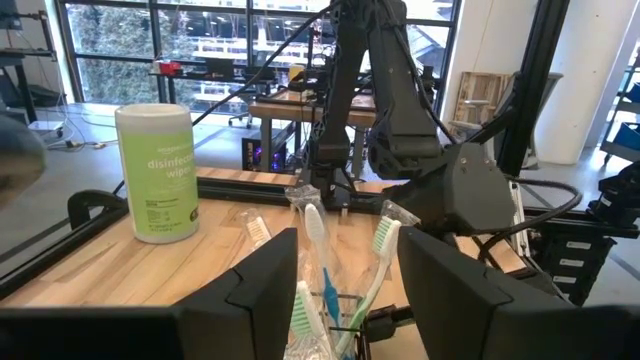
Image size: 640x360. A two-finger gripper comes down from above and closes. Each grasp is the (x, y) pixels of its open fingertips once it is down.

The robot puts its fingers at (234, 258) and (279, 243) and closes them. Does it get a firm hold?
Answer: Yes

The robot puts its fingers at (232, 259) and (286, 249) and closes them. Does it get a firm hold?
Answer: Yes

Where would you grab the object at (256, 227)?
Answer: [[242, 258], [275, 245]]

